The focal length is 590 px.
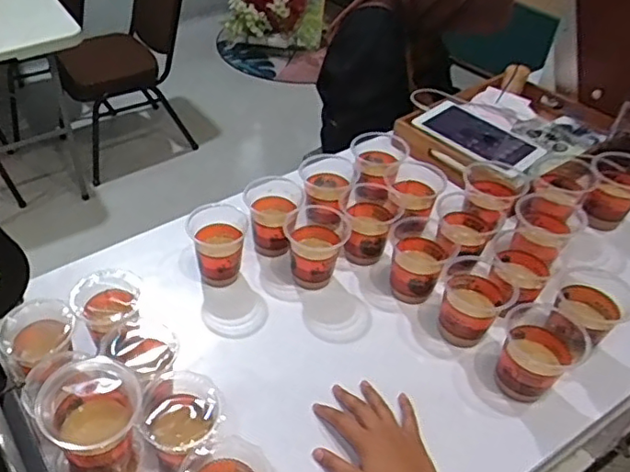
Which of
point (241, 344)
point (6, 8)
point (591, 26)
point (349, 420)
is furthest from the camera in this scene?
point (6, 8)

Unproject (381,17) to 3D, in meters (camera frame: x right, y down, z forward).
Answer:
(0.146, -0.502, 1.416)

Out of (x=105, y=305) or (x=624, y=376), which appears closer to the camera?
(x=105, y=305)

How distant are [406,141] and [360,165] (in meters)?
0.15

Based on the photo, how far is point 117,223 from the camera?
2.22 m

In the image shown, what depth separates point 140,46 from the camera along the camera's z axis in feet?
7.42

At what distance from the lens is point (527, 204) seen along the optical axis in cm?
93.8

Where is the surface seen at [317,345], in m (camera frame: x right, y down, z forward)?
(0.001, 0.148, 0.811)

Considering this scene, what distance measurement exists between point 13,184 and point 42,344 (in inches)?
68.40

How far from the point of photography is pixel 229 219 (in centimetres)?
84.7

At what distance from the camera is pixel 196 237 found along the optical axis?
83.1 centimetres

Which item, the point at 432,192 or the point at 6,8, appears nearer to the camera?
the point at 432,192

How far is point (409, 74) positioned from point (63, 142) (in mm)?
1538

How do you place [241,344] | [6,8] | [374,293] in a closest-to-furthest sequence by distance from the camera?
[241,344] < [374,293] < [6,8]

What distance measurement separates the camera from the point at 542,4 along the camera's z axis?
2559 millimetres

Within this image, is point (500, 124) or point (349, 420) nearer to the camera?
point (349, 420)

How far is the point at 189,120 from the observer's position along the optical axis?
2656 millimetres

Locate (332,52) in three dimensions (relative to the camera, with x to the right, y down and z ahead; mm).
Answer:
(37, -441, 1459)

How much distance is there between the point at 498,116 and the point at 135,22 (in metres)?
1.71

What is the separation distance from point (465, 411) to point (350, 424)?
15.9cm

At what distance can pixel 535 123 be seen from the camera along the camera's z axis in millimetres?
1167

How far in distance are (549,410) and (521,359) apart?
0.290ft

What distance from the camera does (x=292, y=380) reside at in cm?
77.4
